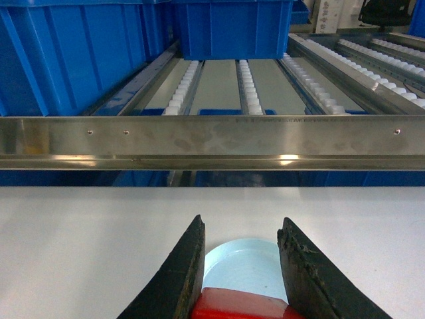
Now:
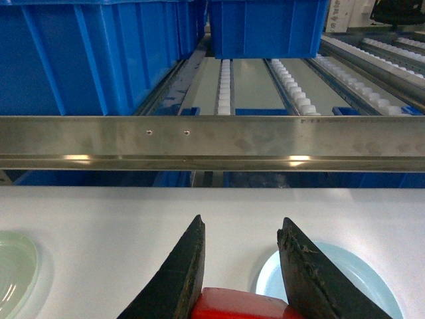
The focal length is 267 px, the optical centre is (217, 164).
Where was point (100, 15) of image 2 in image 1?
[28, 18]
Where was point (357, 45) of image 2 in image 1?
[333, 46]
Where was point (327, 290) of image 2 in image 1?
on the gripper
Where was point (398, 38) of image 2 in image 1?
[372, 40]
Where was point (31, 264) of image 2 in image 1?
out of view
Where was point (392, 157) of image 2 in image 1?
[330, 155]
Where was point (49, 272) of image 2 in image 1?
out of view
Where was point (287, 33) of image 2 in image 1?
[253, 34]
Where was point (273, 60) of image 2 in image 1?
[240, 61]
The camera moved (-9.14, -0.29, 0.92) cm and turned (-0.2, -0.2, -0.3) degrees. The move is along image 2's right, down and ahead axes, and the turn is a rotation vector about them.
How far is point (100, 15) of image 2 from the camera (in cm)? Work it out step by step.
Same point in image 1: (28, 18)
Lens distortion: small
Without the rotation = (28, 18) rotated by (0.2, 0.2, 0.3) degrees = (30, 16)
Parallax in x = 30 - 100 = -70 px
Pixels from centre = 30 - 217 = -187 px
Depth = (focal length * move right - pixels from centre * move ahead) / parallax = (267 * (-9.14) - (-187) * 0.92) / (-70) = (-2440.38 - (-172.04)) / (-70) = -2268.34 / (-70) = 32.4 cm
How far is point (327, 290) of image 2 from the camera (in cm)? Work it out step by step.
Same point in image 1: it moves with the camera, so can't triangulate
Estimated depth ≈ 6.5 cm
